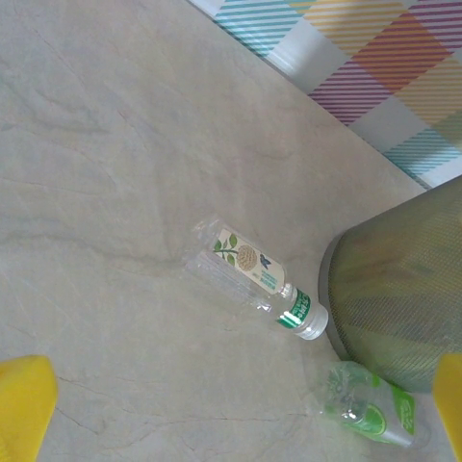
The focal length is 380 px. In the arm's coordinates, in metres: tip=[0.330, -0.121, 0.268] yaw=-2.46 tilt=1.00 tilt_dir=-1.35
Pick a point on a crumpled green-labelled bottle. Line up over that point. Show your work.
Crumpled green-labelled bottle: pixel (372, 408)
Spot straight below the gripper: (54, 386)
Error right in the picture ≈ 0.282 m
Error up in the picture ≈ -0.021 m
Picture right, in the arm's axes = (cos(yaw), sin(yaw)) = (cos(-2.46), sin(-2.46)) = (-0.777, -0.630)
Picture up, in the arm's axes = (-sin(yaw), cos(yaw)) = (0.630, -0.777)
Move = error right × picture right + error up × picture up = 0.282 × (-0.777, -0.630) + (-0.021) × (0.630, -0.777) = (-0.232, -0.161) m
Target = tip + move = (0.330, -0.121) + (-0.232, -0.161) = (0.098, -0.282) m
Distance to move = √((-0.232)² + (-0.161)²) = 0.282 m
Lined up before moving (within 0.02 m)? 0.282 ≥ 0.02, so no
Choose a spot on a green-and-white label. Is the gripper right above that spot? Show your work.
Green-and-white label: pixel (251, 274)
Spot straight below the gripper: (54, 386)
Error right in the picture ≈ 0.136 m
Error up in the picture ≈ 0.093 m
Picture right, in the arm's axes = (cos(yaw), sin(yaw)) = (cos(-2.46), sin(-2.46)) = (-0.777, -0.630)
Picture up, in the arm's axes = (-sin(yaw), cos(yaw)) = (0.630, -0.777)
Move = error right × picture right + error up × picture up = 0.136 × (-0.777, -0.630) + 0.093 × (0.630, -0.777) = (-0.047, -0.158) m
Target = tip + move = (0.330, -0.121) + (-0.047, -0.158) = (0.283, -0.279) m
Distance to move = √((-0.047)² + (-0.158)²) = 0.165 m
Lined up (within 0.02 m)? 0.165 ≥ 0.02, so no
